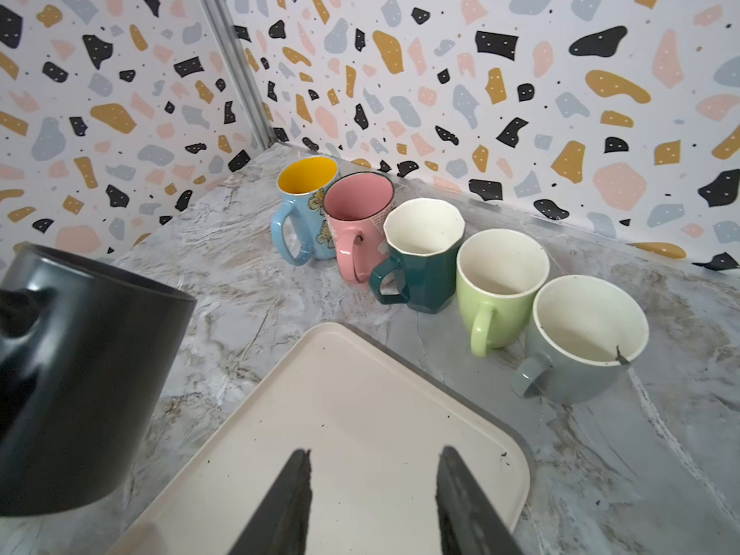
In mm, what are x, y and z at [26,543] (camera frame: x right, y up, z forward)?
(-330, -239, 335)

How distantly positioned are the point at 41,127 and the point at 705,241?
93.0 centimetres

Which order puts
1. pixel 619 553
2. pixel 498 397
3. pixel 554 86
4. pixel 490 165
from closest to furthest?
1. pixel 619 553
2. pixel 498 397
3. pixel 554 86
4. pixel 490 165

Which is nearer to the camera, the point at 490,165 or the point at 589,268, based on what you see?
the point at 589,268

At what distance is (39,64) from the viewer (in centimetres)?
49.7

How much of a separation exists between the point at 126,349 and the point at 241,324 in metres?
0.285

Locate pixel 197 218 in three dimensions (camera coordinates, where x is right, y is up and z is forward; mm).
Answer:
(-321, 103, 635)

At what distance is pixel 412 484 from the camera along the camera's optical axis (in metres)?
0.307

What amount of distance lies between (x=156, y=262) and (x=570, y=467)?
62.4 cm

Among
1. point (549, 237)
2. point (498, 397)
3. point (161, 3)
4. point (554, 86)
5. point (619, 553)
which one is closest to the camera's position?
point (619, 553)

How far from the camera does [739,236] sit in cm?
37.8

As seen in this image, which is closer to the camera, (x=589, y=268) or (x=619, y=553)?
(x=619, y=553)

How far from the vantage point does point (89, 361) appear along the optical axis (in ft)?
0.551

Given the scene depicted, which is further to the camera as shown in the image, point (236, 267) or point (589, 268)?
point (236, 267)

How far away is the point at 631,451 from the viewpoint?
11.66 inches

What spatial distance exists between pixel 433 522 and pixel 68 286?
0.299 meters

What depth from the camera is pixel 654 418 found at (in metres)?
0.308

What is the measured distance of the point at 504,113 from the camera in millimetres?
452

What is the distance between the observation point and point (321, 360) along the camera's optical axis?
1.313 ft

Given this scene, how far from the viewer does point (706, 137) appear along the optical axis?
343 millimetres

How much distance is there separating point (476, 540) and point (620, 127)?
1.528 feet

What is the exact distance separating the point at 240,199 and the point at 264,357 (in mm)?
346

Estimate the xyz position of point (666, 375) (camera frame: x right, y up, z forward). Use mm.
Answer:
(290, -90, 329)
